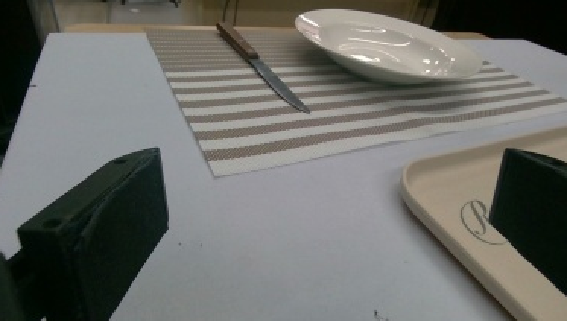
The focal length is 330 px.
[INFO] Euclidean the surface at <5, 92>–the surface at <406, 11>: 1912 millimetres
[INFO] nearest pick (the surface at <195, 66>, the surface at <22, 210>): The surface at <22, 210>
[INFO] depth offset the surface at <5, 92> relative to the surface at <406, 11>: -635 millimetres
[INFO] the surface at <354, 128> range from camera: 265 millimetres
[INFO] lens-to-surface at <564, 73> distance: 491 millimetres
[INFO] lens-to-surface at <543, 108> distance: 367 millimetres
